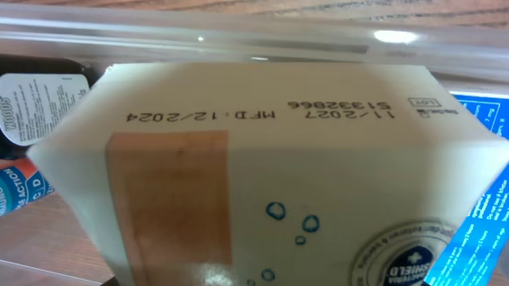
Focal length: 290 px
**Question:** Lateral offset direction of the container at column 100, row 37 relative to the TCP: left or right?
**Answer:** Left.

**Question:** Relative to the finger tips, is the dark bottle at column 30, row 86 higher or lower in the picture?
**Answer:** Higher.

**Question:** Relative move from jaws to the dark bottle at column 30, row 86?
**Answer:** Left: 12.4 cm, then up: 4.3 cm, then forward: 8.3 cm.

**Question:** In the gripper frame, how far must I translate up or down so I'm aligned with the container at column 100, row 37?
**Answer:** Up: 6.6 cm.

